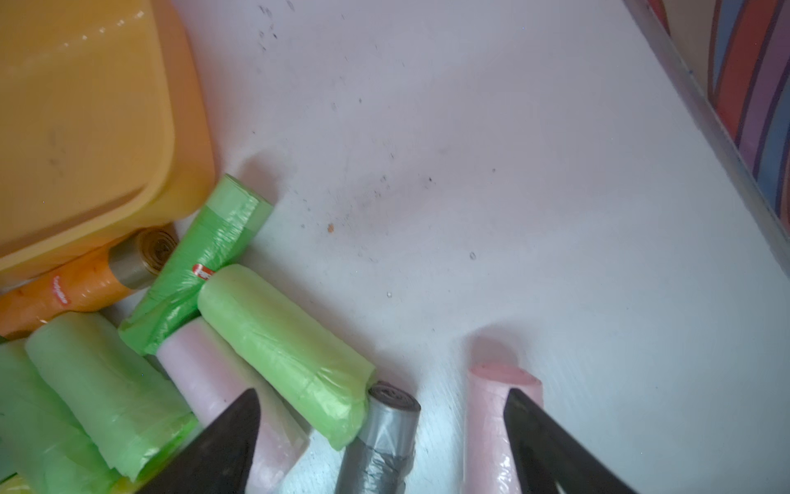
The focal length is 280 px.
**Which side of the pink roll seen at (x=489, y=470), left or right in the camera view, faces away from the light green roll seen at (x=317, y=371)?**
right

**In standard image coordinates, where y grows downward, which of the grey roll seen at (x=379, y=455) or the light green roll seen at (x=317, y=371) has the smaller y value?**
the light green roll

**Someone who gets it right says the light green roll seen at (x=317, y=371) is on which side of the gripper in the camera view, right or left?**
left

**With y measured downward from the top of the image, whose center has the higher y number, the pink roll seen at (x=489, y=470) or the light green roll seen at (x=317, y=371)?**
the pink roll

